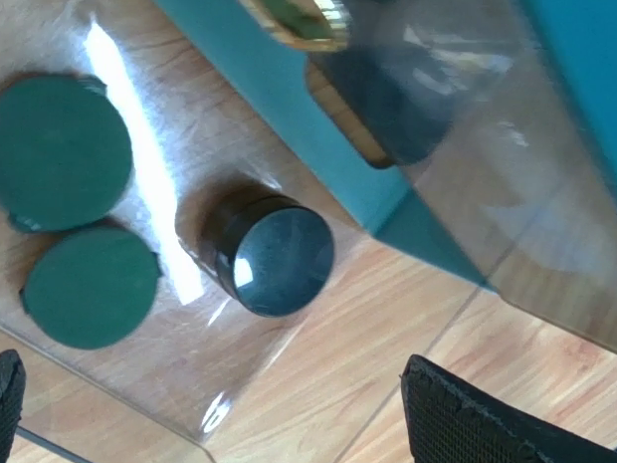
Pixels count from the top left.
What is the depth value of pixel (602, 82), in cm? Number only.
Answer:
12.9
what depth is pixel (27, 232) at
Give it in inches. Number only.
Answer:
9.0
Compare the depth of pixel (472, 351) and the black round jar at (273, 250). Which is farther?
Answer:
pixel (472, 351)
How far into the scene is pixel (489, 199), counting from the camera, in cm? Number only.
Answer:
19.3
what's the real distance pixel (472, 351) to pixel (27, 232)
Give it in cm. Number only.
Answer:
26.1
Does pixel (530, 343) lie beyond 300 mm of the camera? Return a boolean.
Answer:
true
